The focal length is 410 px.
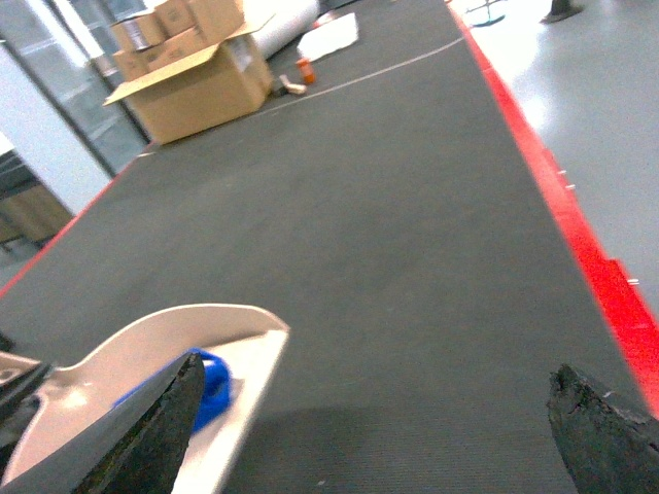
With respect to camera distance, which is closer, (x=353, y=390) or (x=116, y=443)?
(x=116, y=443)

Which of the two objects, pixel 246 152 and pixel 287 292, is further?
pixel 246 152

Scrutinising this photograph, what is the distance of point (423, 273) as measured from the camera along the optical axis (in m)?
0.561

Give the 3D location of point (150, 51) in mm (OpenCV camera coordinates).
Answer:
(-619, -677, 1373)

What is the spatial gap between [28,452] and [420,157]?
2.365 feet

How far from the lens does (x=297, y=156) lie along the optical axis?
103.1cm

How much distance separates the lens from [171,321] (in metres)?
0.389

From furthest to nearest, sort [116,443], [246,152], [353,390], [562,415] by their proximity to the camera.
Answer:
[246,152]
[353,390]
[562,415]
[116,443]

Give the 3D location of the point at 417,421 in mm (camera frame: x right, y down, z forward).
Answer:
(78, 162, 399)

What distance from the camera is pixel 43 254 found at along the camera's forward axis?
3.721 ft

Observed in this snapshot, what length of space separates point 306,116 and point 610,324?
101.6 centimetres

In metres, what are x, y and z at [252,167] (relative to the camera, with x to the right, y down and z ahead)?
(-0.219, -0.229, 1.084)

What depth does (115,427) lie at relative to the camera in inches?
2.83

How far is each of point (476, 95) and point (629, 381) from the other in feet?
2.454

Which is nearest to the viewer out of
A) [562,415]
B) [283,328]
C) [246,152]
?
[562,415]

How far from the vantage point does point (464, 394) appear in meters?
0.404

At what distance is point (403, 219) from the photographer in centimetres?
67.5

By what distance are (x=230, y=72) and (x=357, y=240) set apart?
1.019 metres

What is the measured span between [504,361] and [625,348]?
0.357 ft

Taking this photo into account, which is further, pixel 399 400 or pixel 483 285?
pixel 483 285

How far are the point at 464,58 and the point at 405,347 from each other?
959 mm

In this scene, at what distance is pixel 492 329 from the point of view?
17.77 inches

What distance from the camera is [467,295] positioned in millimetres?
501
